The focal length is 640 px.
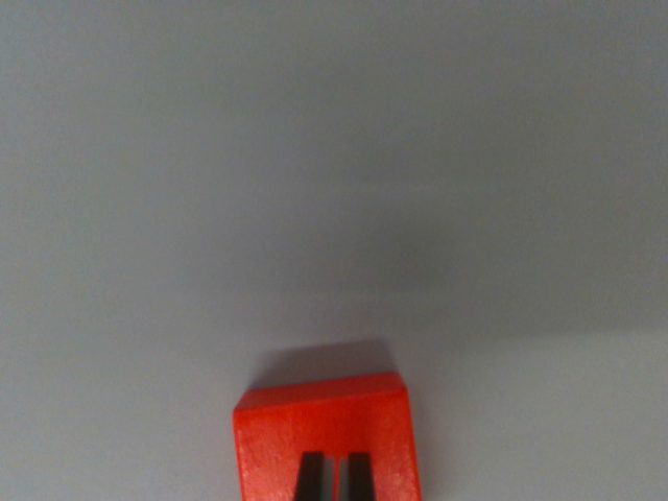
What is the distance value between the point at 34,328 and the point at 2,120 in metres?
0.057

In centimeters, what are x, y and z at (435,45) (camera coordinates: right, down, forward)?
(2.7, -5.8, 17.6)

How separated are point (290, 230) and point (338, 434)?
5.7 cm

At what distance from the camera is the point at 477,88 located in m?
0.177

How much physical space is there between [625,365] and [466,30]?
0.340 ft

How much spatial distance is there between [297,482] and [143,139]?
0.334 ft

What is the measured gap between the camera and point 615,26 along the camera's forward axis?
17.7cm

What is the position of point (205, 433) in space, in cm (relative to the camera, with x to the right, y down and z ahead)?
(-3.8, 5.0, 18.0)

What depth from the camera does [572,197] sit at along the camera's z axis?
179 mm

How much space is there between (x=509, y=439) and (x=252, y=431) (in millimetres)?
73

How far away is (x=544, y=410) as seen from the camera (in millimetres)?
181

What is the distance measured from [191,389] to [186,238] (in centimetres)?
4.2

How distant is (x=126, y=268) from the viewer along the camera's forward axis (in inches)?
7.00

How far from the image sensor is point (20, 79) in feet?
0.574

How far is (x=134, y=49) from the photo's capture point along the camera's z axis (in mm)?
175

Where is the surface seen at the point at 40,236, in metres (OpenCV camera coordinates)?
(-0.082, -0.006, 0.177)

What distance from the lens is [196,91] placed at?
17.6cm

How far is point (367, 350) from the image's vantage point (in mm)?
180
